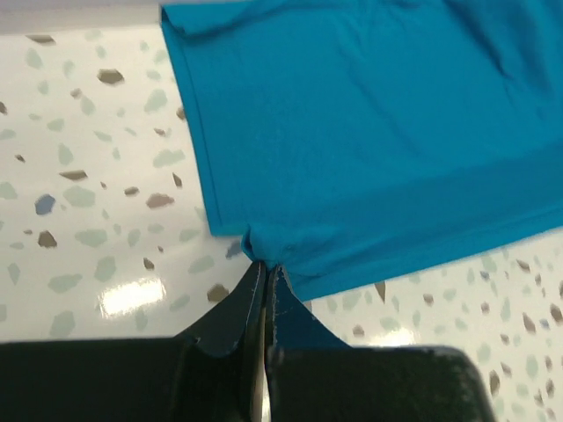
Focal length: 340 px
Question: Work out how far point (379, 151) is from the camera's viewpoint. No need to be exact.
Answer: Approx. 33 cm

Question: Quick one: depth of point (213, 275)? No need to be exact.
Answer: Approx. 27 cm

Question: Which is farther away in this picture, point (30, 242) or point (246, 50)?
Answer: Point (246, 50)

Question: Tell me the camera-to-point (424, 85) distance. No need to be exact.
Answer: Approx. 37 cm

